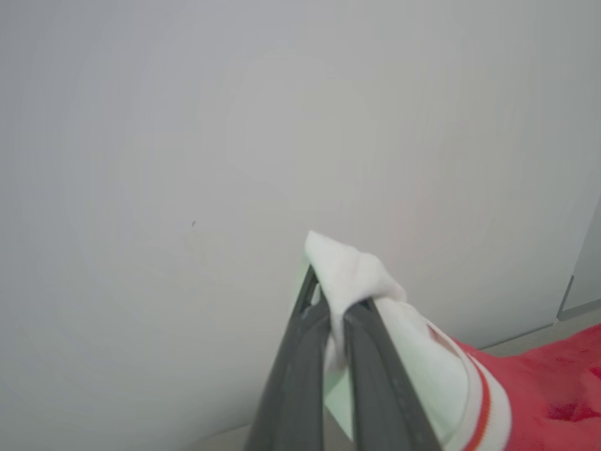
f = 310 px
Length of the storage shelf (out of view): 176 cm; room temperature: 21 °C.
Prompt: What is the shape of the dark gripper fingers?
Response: Long and tapered

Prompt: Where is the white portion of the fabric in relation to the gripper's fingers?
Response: The white portion of the fabric is held between the gripper's fingers.

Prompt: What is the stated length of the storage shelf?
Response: 176 cm

Prompt: Which is the more distant of the spot at pixel [521, 240] and the spot at pixel [12, 241]?
Response: the spot at pixel [521, 240]

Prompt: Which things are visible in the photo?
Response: A red and white piece of fabric, a pair of dark gripper fingers and a pale wall are visible.

